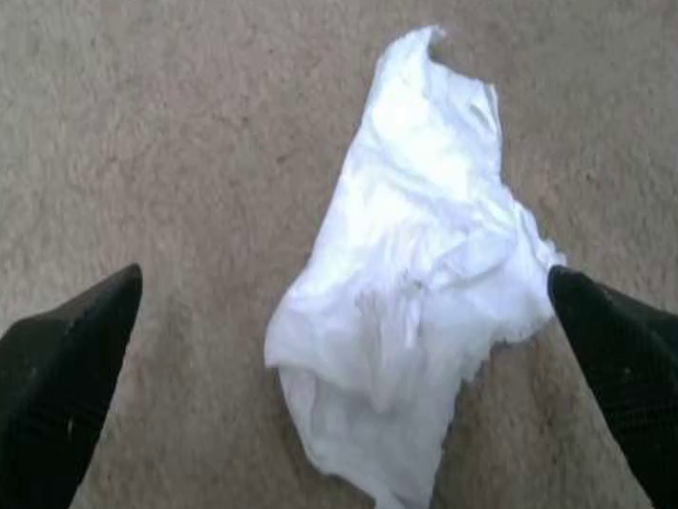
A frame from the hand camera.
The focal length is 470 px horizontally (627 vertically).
The spot at (644,448) appears at a camera distance of 3.9 inches.
The spot at (640,349) appears at a camera distance of 3.9 inches.
The spot at (463,212) appears at a camera distance of 5.6 inches.
The spot at (514,214) appears at a camera distance of 5.9 inches.
The spot at (481,196) appears at a camera distance of 5.7 inches.
